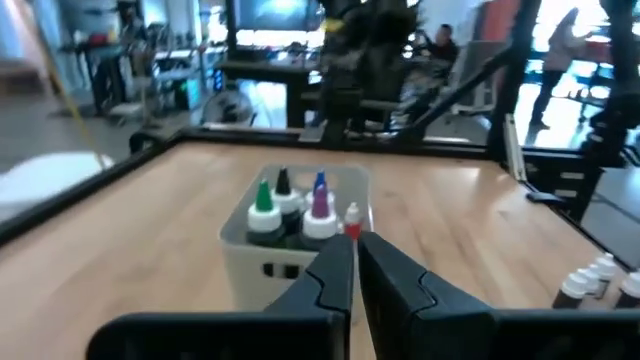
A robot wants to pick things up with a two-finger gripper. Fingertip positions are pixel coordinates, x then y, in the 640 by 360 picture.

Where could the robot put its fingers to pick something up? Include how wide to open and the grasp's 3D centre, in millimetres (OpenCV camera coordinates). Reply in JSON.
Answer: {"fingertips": [[554, 286], [596, 315]], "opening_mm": 40, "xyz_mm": [242, 112, 309]}

